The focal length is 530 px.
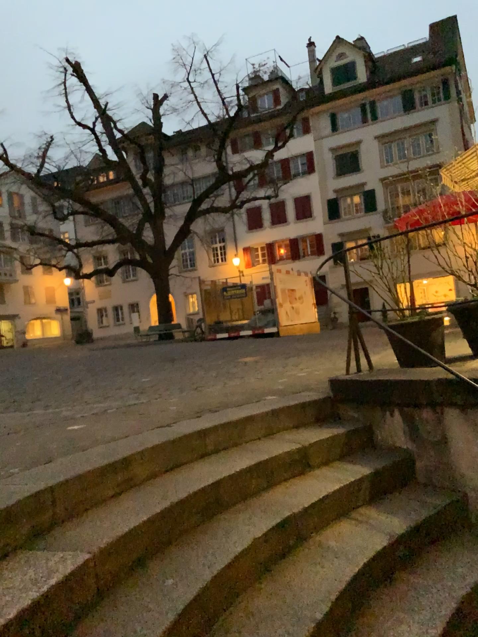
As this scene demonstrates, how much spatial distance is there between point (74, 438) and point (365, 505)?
1.64m

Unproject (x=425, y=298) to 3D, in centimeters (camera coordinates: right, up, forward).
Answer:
(138, 10, 390)

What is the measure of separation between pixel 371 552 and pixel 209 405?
1.78 metres

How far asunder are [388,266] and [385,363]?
771 millimetres

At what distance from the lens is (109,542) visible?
1829mm

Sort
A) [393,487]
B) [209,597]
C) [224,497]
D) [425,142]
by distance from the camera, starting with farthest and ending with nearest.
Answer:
[425,142]
[393,487]
[224,497]
[209,597]

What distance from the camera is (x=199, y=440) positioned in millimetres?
2943

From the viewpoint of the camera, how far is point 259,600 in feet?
6.47

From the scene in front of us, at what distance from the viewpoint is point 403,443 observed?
322 cm

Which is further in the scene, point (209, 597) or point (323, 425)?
point (323, 425)

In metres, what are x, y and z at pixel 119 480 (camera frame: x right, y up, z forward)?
(-0.53, -0.76, 2.38)

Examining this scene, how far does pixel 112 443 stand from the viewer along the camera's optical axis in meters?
2.74

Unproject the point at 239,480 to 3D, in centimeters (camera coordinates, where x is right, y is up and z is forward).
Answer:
(1, -84, 263)

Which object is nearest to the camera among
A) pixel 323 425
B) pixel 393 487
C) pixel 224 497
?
pixel 224 497

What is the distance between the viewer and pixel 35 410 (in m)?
4.25

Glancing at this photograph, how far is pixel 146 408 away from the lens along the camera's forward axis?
389 cm

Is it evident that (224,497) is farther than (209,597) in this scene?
Yes

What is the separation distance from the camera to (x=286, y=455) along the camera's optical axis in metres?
2.96

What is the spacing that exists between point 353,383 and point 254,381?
150cm

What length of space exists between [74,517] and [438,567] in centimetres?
165

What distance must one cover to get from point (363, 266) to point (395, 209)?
1.67 ft

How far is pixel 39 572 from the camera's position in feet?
5.24
